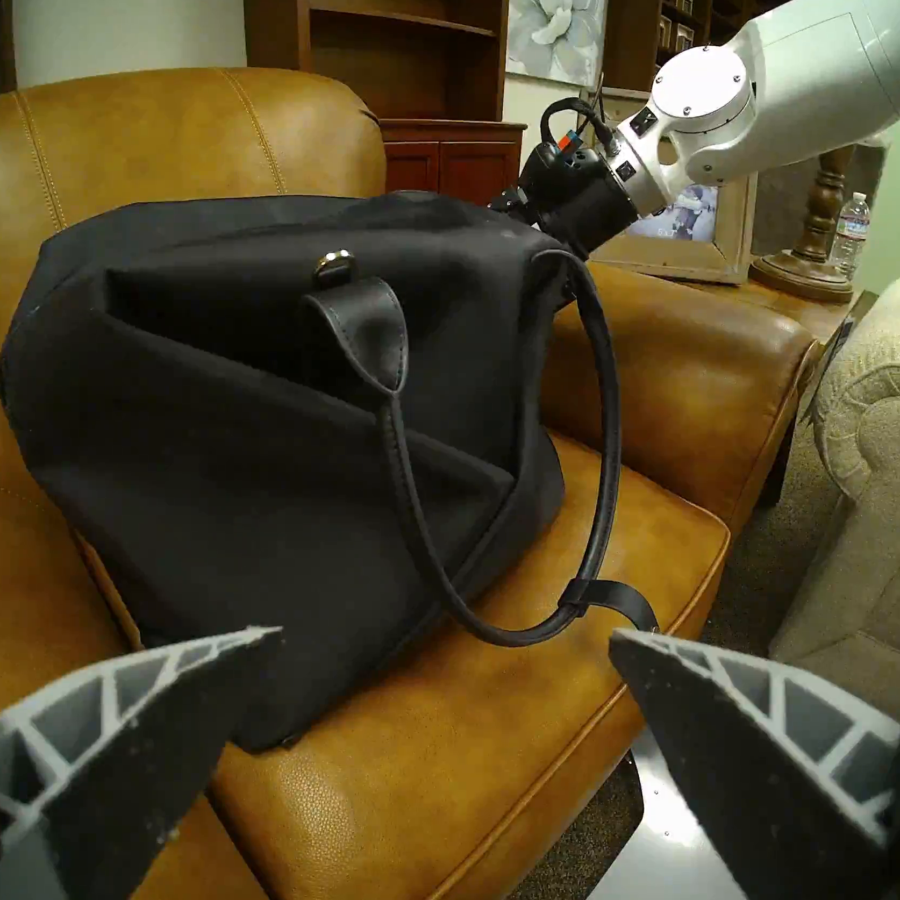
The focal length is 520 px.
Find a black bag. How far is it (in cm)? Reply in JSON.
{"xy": [216, 403], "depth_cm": 21.0}
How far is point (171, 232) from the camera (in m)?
0.277
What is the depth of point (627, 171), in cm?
39.6
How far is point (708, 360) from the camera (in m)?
0.546
